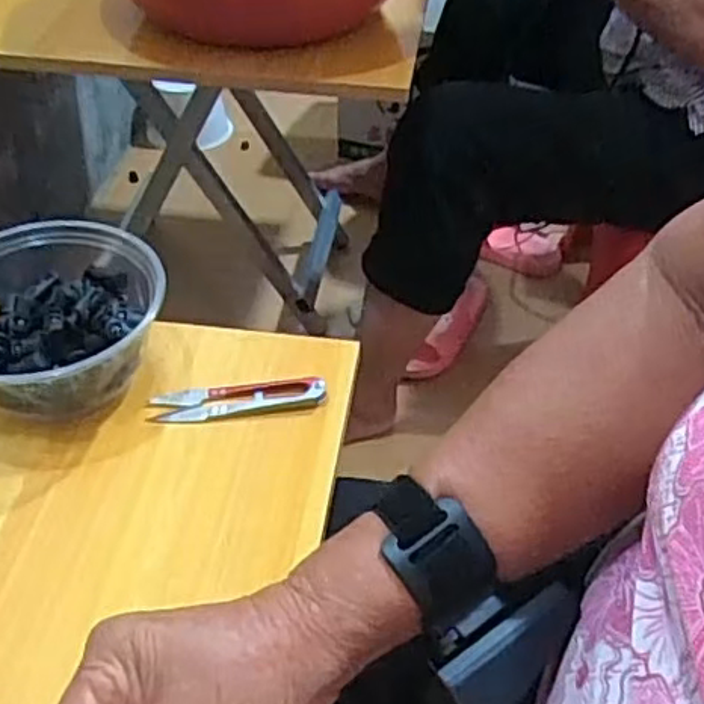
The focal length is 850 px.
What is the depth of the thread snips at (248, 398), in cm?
50.0
